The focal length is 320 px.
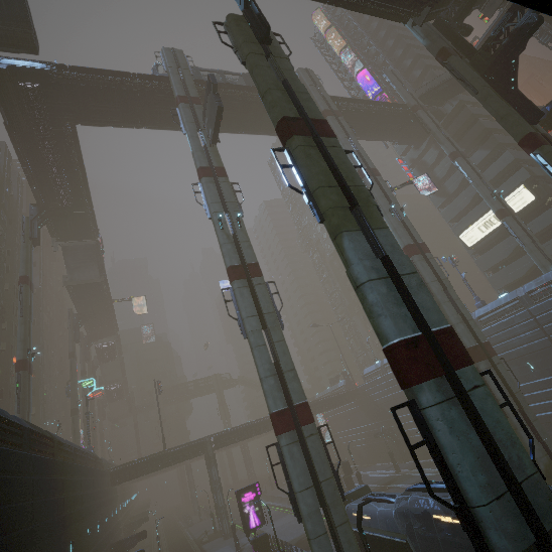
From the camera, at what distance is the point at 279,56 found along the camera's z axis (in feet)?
47.9

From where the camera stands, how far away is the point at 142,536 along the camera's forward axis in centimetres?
3441

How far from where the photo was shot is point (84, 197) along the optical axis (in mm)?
39278

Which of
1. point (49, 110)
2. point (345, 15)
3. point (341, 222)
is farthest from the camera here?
point (345, 15)

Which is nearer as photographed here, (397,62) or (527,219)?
(527,219)

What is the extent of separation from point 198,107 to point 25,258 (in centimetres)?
2445

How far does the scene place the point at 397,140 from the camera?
4926 cm

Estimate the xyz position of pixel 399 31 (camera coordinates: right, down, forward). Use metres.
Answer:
(20.65, -40.99, 53.96)

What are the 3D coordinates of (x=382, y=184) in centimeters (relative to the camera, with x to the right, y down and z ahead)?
(998, -860, 3049)

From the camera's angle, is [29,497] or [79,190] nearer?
[29,497]

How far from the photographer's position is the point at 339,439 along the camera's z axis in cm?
6421

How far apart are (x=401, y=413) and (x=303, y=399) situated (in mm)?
37824

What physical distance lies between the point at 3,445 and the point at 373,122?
48.5 m

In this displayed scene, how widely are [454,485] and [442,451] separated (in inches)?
25.1

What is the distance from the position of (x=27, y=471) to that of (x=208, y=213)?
1673 cm

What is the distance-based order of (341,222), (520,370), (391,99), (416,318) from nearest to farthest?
(416,318) → (341,222) → (520,370) → (391,99)

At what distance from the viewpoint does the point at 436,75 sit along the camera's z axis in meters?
48.4

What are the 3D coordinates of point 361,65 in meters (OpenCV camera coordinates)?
(16.51, -40.87, 62.48)

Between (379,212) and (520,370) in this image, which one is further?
(520,370)

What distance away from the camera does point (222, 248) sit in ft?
69.8

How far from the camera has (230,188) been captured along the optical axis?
79.0 ft

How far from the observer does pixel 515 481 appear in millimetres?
7165

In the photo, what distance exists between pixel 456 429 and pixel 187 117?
28233 mm
